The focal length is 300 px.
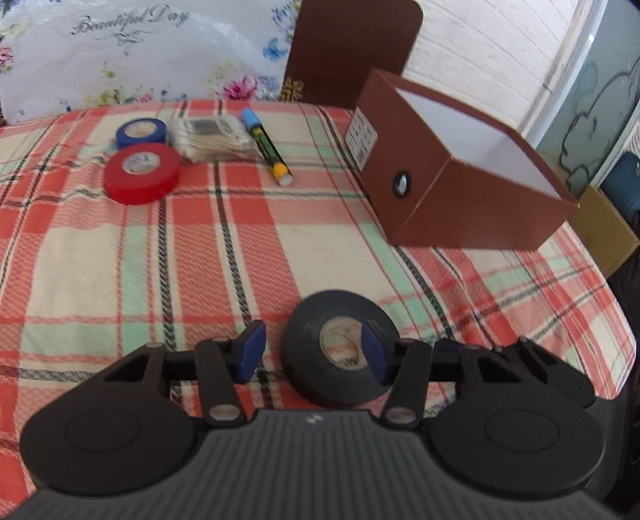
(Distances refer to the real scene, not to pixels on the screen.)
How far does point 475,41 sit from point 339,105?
329 millimetres

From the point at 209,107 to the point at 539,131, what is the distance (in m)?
0.821

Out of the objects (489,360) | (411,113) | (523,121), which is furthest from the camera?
(523,121)

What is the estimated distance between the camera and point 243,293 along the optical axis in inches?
7.28

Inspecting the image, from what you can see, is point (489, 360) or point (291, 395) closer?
point (489, 360)

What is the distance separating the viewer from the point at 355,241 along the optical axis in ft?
0.809

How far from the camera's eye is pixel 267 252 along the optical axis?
213 mm

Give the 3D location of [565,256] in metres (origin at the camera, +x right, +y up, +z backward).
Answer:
(0.436, 0.002, -0.377)

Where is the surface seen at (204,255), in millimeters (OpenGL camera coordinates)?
(-73, 2, -195)

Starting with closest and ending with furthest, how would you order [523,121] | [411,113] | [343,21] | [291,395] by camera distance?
[291,395], [411,113], [343,21], [523,121]

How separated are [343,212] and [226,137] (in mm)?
129

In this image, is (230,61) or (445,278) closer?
(445,278)

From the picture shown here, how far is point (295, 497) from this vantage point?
39mm

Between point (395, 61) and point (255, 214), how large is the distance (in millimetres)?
378

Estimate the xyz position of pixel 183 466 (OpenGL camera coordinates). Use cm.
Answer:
(-2.5, -4.0, -4.3)

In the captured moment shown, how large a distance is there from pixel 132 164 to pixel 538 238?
46.4cm

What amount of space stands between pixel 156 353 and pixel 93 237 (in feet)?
0.482

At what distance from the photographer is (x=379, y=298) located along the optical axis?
0.702ft

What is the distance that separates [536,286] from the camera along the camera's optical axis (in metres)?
0.288

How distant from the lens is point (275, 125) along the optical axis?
13.23 inches

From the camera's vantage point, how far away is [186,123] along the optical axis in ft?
0.829

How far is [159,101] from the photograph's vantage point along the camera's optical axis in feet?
1.115

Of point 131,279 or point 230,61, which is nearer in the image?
point 131,279
